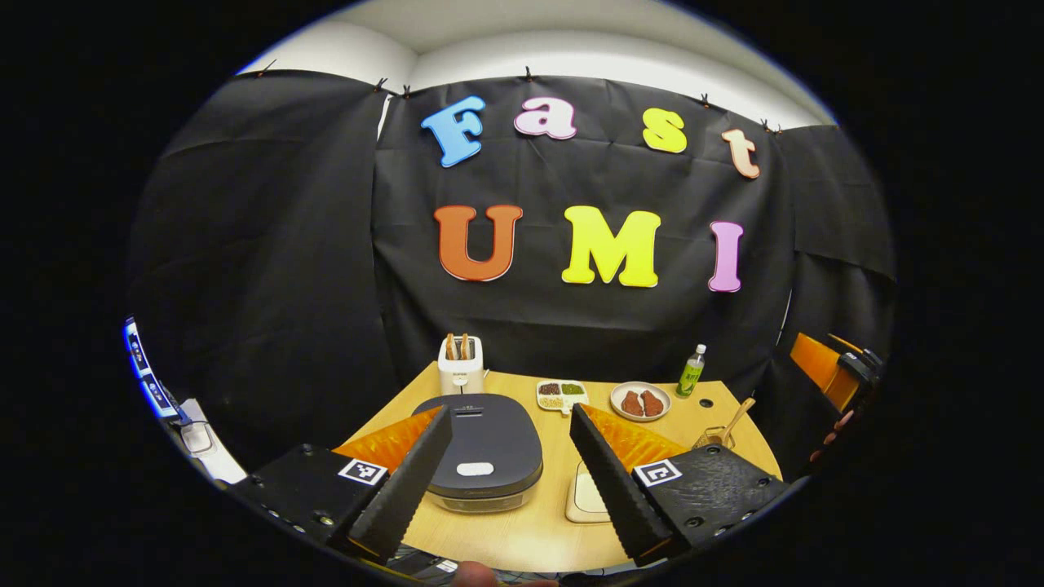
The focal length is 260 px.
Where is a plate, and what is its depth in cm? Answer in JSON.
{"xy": [641, 402], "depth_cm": 67.6}
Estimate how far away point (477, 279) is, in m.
0.911
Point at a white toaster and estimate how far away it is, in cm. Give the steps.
Pixel: (461, 371)
Endpoints: (437, 365), (483, 362)
Span in the image = √((483 − 437)² + (365 − 362)²) = 46 px
Real span ≈ 11.7 cm
Distance from the camera = focal length × real span ÷ span in the image = 260 × 11.7 ÷ 46 = 66.1 cm
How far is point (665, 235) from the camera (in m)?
0.796
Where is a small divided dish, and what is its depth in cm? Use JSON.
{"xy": [561, 395], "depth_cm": 73.0}
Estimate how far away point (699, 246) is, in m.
0.761
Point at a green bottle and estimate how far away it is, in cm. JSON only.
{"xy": [691, 371], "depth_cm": 65.0}
